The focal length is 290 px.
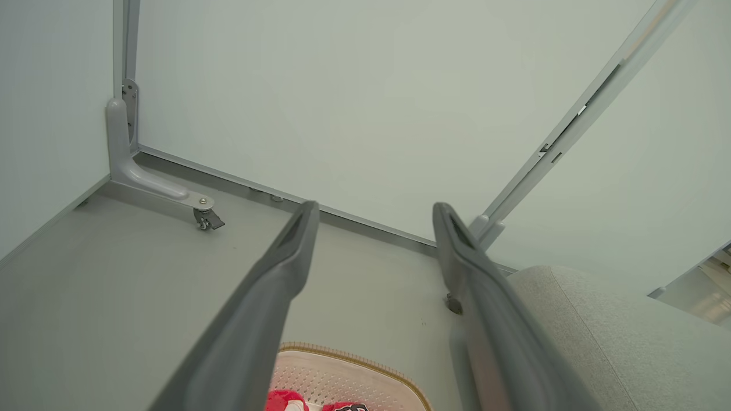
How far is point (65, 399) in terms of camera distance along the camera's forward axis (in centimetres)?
37.8

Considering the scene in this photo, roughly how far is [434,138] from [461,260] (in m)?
0.670

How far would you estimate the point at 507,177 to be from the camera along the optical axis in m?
0.790

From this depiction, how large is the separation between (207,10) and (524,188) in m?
0.879

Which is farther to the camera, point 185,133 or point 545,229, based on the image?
point 545,229

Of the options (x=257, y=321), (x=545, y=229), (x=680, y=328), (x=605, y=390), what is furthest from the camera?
(x=545, y=229)

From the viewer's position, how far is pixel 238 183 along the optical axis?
76.5 centimetres

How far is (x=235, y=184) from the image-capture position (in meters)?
0.843

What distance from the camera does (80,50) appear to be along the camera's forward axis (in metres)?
0.390

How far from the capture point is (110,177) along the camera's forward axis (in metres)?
0.582

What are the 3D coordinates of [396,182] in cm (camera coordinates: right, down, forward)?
(8.6, -6.4, 78.2)

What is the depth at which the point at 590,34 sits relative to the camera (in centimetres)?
57.5

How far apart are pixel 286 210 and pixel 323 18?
20.18 inches

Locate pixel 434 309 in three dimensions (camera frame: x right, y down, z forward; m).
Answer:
(0.196, 0.293, 0.810)

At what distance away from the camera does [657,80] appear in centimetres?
63.4

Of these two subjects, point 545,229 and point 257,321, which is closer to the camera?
point 257,321

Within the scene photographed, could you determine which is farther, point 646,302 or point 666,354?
point 646,302

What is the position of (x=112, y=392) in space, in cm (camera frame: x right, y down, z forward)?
(-37.6, 27.8, 40.9)

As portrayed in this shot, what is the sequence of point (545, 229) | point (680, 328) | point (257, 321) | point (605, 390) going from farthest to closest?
point (545, 229) > point (680, 328) > point (605, 390) > point (257, 321)

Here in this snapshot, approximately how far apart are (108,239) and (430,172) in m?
0.744

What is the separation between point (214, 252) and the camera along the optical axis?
65.3cm

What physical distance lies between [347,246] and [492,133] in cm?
50.0

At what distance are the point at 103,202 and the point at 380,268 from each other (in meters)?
0.696
